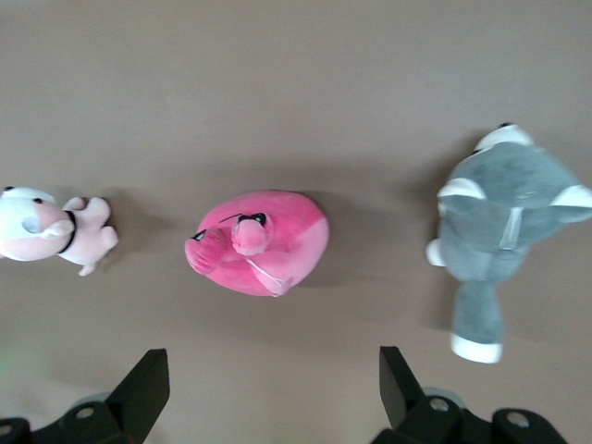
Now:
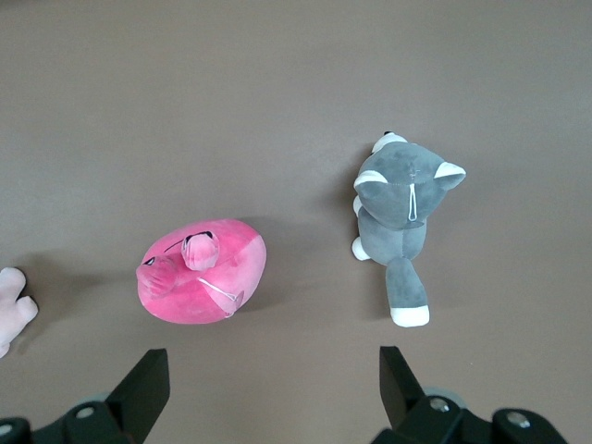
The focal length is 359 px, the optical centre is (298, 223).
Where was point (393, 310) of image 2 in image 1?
[455, 337]
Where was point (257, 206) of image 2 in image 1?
[330, 182]
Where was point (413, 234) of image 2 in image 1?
[504, 261]
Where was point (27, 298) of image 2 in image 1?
[110, 228]
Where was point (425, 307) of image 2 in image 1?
[496, 345]
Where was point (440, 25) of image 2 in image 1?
out of view
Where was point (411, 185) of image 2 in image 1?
[514, 209]
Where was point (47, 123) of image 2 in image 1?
[136, 61]
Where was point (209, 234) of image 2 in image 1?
[262, 218]
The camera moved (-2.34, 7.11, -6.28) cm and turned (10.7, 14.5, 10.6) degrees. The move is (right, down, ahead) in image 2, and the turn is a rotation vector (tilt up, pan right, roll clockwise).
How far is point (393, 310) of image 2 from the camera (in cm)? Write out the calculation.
Same point in image 1: (455, 337)
Lens distortion: small
With the camera's turn undone = (455, 337) rotated by (-10.7, -14.5, -10.6) degrees = (387, 380)
Shift in y = 380 - 310 = 70 px
Pixels from centre = 380 - 223 = 157 px
Depth = (focal length * move down - pixels from centre * move ahead) / shift = (359 * 7.11 - 157 * (-6.28)) / 70 = (2552.49 - (-985.96)) / 70 = 3538.45 / 70 = 50.5 cm
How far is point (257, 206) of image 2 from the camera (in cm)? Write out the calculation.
Same point in image 1: (330, 182)
Lens distortion: small
With the camera's turn undone = (330, 182) rotated by (-10.7, -14.5, -10.6) degrees = (237, 252)
Shift in y = 252 - 206 = 46 px
Pixels from centre = 252 - 223 = 29 px
Depth = (focal length * move down - pixels from centre * move ahead) / shift = (359 * 7.11 - 29 * (-6.28)) / 46 = (2552.49 - (-182.12)) / 46 = 2734.61 / 46 = 59.4 cm
